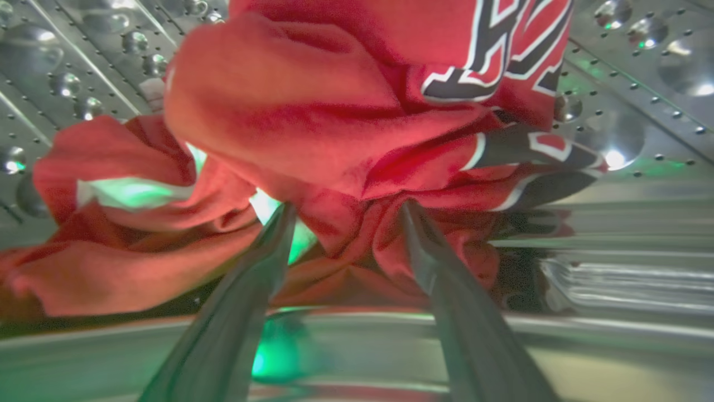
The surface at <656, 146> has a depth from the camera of 8.8 inches.
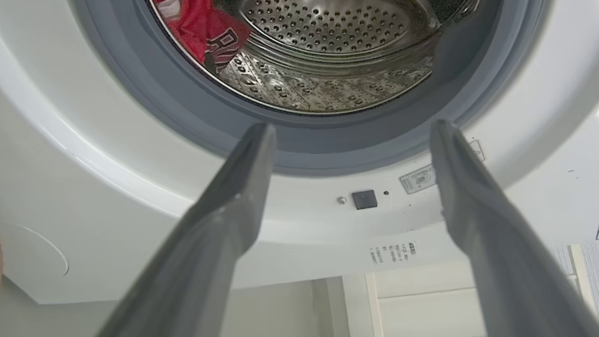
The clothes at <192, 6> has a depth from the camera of 18.8 inches.
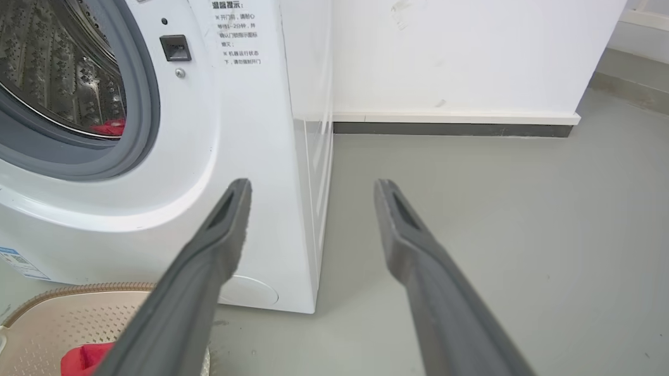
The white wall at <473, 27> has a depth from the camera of 30.4 inches.
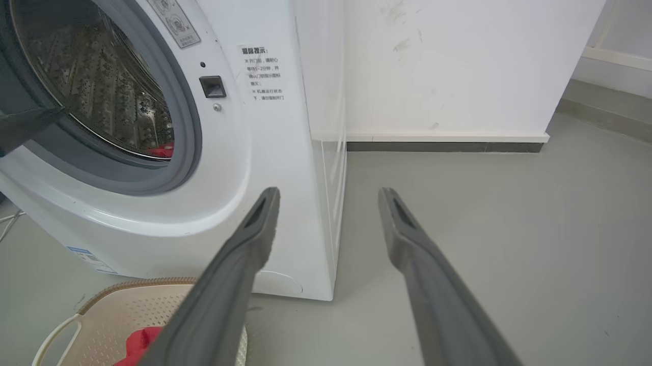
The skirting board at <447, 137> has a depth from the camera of 34.8 inches.
